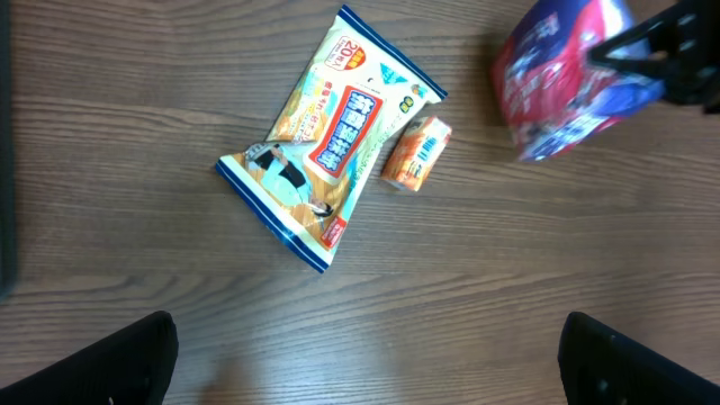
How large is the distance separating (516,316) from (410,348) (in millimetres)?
144

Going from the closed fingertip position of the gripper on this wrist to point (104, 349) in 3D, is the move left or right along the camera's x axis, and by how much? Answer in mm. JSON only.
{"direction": "left", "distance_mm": 51}

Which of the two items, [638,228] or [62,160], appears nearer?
[62,160]

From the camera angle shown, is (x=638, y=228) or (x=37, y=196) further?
(x=638, y=228)

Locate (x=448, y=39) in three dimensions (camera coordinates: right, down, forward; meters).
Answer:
(0.097, -0.183, 0.406)

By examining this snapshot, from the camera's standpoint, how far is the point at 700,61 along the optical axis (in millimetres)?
256

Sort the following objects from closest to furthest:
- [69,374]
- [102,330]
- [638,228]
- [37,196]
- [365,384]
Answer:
[69,374], [37,196], [102,330], [365,384], [638,228]

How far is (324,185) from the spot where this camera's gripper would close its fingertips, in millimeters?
256

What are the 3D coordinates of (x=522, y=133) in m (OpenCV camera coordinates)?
(0.162, -0.071, 0.365)

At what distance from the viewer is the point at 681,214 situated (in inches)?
19.98

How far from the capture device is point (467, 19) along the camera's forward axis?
0.409 metres

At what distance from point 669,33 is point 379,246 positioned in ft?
1.009

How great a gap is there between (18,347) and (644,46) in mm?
596

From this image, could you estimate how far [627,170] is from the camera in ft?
1.571

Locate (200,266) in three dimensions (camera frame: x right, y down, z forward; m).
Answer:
(-0.159, 0.062, 0.362)

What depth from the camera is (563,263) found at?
0.465 metres

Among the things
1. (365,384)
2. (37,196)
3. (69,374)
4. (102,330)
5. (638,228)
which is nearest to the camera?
(69,374)

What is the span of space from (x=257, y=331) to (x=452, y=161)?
28.2cm

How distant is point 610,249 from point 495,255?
17.4 centimetres

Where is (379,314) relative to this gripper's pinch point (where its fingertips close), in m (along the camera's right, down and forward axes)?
(0.022, 0.091, 0.315)

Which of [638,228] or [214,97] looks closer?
[214,97]

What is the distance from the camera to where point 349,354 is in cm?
40.6

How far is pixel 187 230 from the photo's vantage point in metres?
0.356

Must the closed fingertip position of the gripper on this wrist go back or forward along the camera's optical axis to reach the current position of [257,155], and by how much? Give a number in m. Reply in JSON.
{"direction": "forward", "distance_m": 0.226}

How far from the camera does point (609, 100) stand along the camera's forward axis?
0.300m

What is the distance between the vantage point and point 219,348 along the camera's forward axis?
0.373 meters

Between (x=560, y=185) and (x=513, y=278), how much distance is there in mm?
131
